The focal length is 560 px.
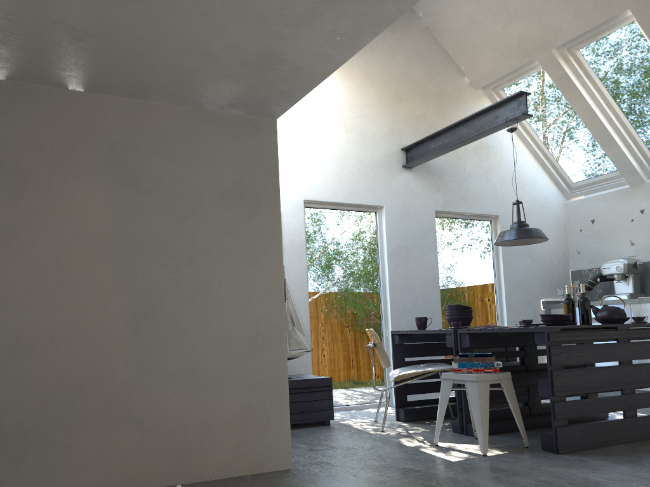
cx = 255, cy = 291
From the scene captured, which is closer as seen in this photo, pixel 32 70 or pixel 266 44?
pixel 266 44

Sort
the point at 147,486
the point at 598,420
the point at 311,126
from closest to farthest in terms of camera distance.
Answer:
the point at 147,486, the point at 598,420, the point at 311,126

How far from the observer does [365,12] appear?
91.2 inches

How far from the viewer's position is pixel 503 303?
659 centimetres

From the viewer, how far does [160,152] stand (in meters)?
3.12

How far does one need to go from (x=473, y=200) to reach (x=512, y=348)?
1.90 m

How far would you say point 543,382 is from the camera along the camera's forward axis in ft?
11.6

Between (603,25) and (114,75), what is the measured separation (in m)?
5.03

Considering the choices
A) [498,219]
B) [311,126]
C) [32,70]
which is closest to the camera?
[32,70]

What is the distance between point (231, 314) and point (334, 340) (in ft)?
8.73

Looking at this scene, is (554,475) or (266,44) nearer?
(266,44)

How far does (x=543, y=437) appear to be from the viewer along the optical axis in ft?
11.6

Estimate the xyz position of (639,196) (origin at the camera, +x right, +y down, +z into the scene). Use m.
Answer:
(4.35, -1.06, 6.29)

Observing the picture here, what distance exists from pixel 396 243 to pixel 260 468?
3508 millimetres

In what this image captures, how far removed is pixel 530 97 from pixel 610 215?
1.68 m

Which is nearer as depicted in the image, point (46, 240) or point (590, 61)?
point (46, 240)

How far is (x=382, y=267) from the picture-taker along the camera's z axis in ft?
19.5

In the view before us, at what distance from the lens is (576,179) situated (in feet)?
22.8

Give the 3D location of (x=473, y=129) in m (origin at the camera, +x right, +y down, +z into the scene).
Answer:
(2.07, -1.52, 5.24)

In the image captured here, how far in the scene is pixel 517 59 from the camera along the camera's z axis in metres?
6.06

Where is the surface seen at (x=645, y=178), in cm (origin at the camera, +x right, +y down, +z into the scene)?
(438, -126, 622)

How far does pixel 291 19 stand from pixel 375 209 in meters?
3.81

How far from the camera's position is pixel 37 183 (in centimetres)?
284
